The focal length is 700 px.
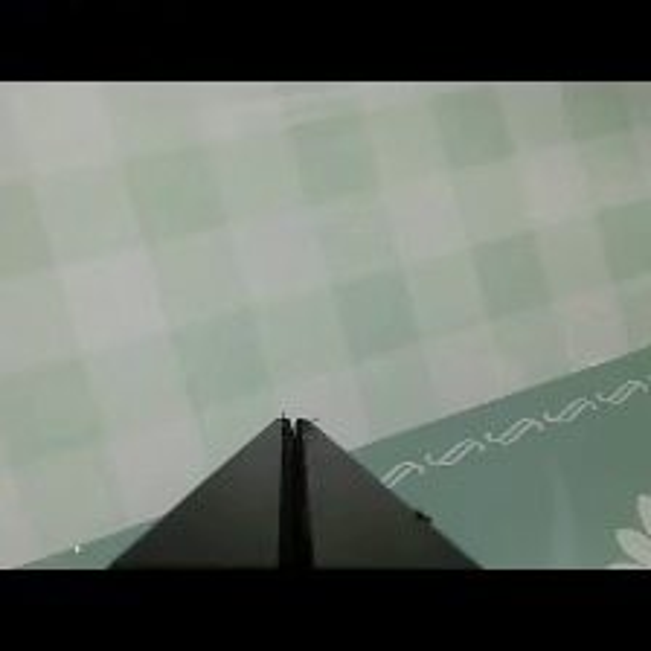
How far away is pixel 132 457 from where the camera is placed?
306 millimetres

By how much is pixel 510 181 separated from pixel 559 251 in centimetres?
4.6

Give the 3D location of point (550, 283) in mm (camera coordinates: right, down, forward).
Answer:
(130, -28, 368)

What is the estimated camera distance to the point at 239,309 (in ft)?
1.059

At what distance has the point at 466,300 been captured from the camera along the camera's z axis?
35.4cm

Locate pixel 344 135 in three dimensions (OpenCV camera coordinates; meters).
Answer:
(0.020, -0.099, 0.341)

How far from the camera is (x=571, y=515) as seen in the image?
1.191 feet

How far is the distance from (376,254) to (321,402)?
0.254 feet

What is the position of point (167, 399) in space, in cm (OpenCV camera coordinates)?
(-6.1, 2.8, 31.2)

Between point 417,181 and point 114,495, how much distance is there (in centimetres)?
20.8

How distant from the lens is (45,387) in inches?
11.73

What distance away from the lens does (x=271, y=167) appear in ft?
1.084

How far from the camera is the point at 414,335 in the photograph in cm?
34.5

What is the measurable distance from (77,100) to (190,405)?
14.4cm

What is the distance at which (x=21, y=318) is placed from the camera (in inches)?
11.70

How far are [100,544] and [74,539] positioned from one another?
0.011m

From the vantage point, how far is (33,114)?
30.3 cm

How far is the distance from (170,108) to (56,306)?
0.103 metres
